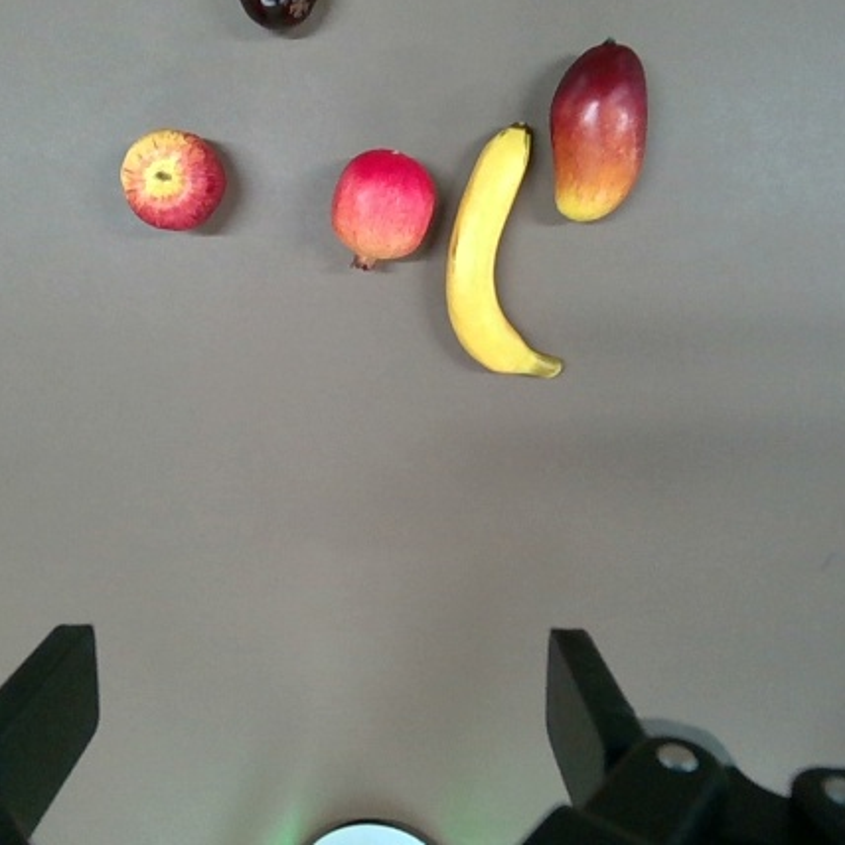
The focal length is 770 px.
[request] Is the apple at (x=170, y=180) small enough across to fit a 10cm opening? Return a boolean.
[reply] true
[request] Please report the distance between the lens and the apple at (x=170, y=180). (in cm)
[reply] 54.2
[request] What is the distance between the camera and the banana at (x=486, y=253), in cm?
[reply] 56.8
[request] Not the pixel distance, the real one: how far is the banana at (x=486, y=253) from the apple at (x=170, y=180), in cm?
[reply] 23.4
